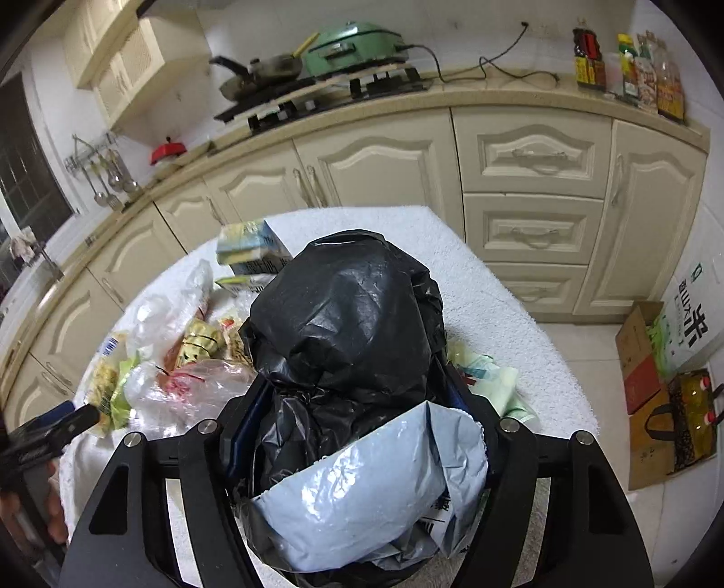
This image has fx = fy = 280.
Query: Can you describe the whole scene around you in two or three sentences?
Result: I'm in a kitchen with cream-coloured cabinets and drawers under a long curved-looking counter, which holds cooking gear and some bottles. In front of me is a table with a white cover, with plastic bags and food packages on it. Cardboard boxes and a large white sack stand on the floor to the right.
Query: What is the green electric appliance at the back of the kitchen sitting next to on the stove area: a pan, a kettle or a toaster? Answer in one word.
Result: Pan
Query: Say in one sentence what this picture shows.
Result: A kitchen with cream cabinets, where a black plastic bag and a pale grey plastic pouch are in front of my gripper, over a white-covered table with several packages on it.
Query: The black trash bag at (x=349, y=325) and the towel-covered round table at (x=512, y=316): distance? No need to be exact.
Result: distance from the black trash bag at (x=349, y=325) to the towel-covered round table at (x=512, y=316) is roughly 0.11 m
